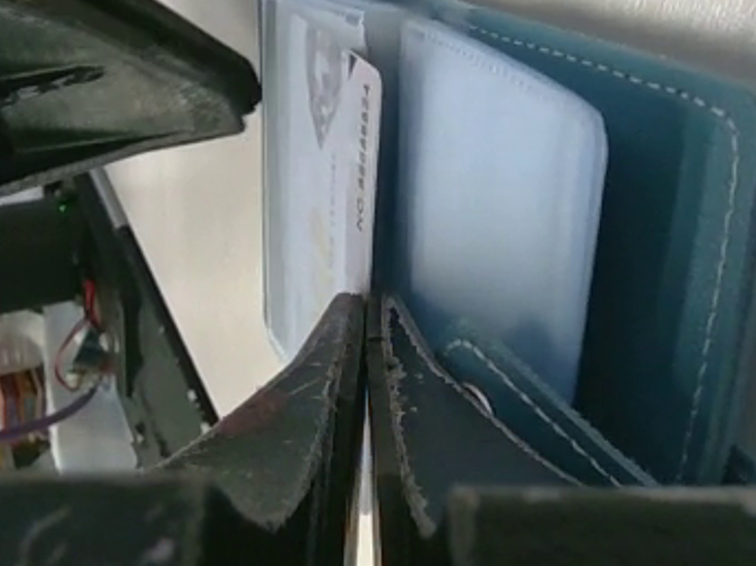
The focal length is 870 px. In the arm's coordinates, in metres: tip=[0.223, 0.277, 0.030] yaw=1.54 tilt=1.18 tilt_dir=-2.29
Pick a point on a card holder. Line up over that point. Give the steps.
Card holder: pixel (690, 137)
Spot straight below the gripper: (467, 292)
Gap right in the image ~ 0.057 m
Gap up in the image ~ 0.039 m
Image right, in the arm's axes = (cos(yaw), sin(yaw)) = (cos(1.54), sin(1.54)) = (0.031, 1.000)
Image up, in the arm's axes = (-sin(yaw), cos(yaw)) = (-1.000, 0.031)
Move = gap right * image right + gap up * image up = 0.057 * (0.031, 1.000) + 0.039 * (-1.000, 0.031) = (-0.037, 0.058) m
Target = tip + move = (0.223, 0.277) + (-0.037, 0.058) = (0.186, 0.335) m
Length of the move = sqrt((-0.037)**2 + 0.058**2) = 0.069 m
Lined up before the move (within 0.02 m)? 0.069 >= 0.02, so no
